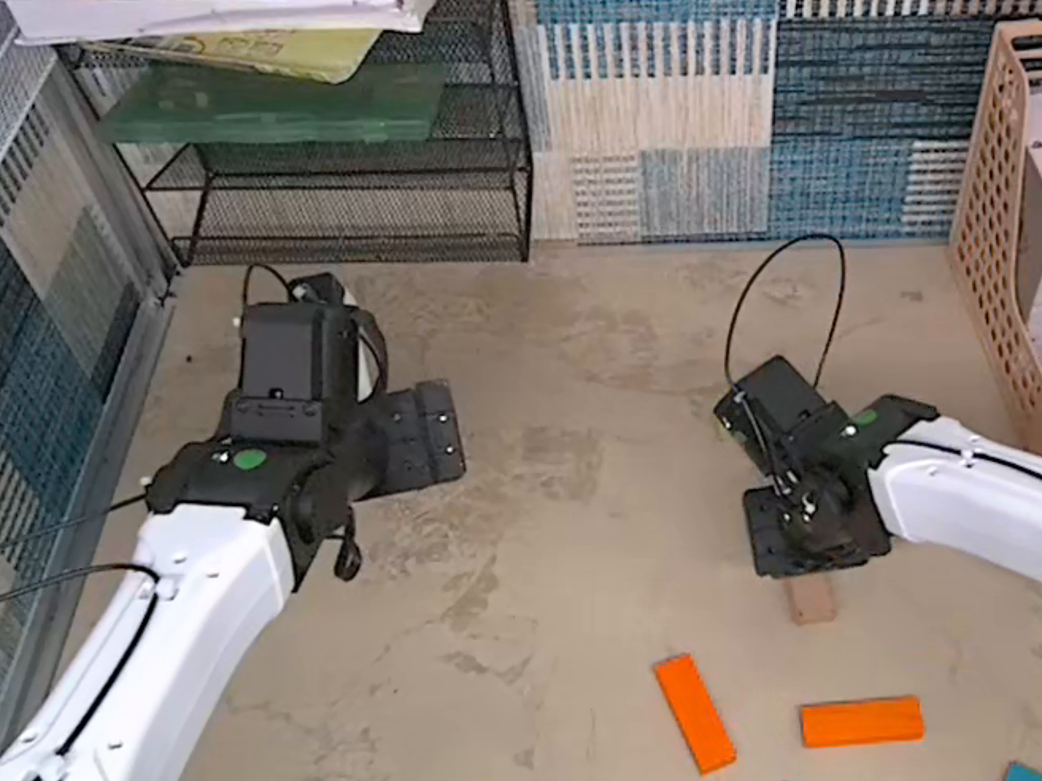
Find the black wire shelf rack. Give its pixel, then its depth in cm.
(229, 202), 121.1 cm
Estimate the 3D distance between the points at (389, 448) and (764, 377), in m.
0.248
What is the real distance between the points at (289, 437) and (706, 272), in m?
0.625
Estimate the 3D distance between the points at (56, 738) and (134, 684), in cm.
3.3
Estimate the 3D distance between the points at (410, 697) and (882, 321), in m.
0.554
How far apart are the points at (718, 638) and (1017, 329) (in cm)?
38.0
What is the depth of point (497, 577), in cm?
100.0
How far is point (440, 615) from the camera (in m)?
0.975
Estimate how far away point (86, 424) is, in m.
1.148
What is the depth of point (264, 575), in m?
0.565
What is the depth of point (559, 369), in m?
1.148
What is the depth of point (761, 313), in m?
1.187
